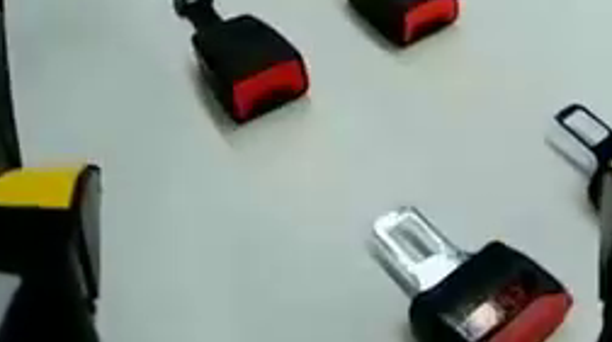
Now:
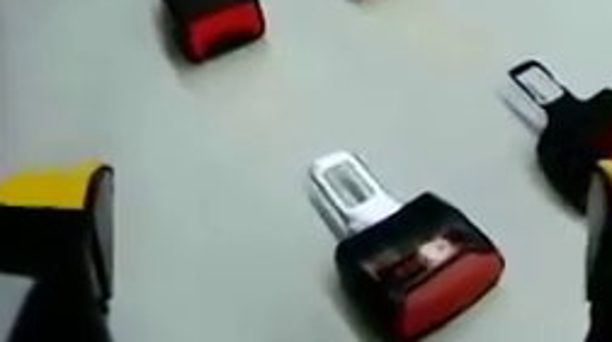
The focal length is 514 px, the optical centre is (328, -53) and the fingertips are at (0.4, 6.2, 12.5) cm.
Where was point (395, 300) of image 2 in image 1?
out of view
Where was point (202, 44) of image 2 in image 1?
[246, 104]
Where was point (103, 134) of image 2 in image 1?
[151, 198]
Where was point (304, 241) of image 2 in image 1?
[370, 295]
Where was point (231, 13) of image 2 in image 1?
[275, 71]
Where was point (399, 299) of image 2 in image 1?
out of view
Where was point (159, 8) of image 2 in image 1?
[197, 67]
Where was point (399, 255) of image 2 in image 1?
[474, 305]
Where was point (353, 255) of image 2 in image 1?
[429, 309]
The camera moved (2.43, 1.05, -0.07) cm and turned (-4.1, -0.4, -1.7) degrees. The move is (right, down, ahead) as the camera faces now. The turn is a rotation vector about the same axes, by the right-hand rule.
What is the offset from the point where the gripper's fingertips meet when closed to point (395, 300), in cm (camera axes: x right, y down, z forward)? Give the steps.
Match in image 1: out of view, so can't triangulate
Depth by eye ≈ 13.4 cm
Right of the camera ≈ 2.1 cm
Down from the camera ≈ 11.2 cm
Offset = (right, down, depth) - fingertips = (2.1, 11.2, 13.4) - (0.4, 6.2, 12.5) = (1.7, 5.0, 0.9) cm
Between the fingers? no
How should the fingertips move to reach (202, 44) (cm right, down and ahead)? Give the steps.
Match in image 1: (246, 104)
Lens distortion: small
Without the rotation = (246, 104) rotated by (4.1, 0.4, 1.7) degrees = (247, 62)
Shift in x = 247 - 202 = 45 px
Pixels from centre = 247 - 328 = -81 px
Depth = (focal length · move right - pixels from centre · move ahead) / shift = (514 · 2.43 - (-81) · (-0.07)) / 45 = (1249.02 - 5.67) / 45 = 1243.35 / 45 = 27.6 cm
Right of the camera ≈ -7.0 cm
Down from the camera ≈ 5.4 cm
Offset = (right, down, depth) - fingertips = (-7.0, 5.4, 27.6) - (0.4, 6.2, 12.5) = (-7.4, -0.8, 15.1) cm
Between the fingers? no
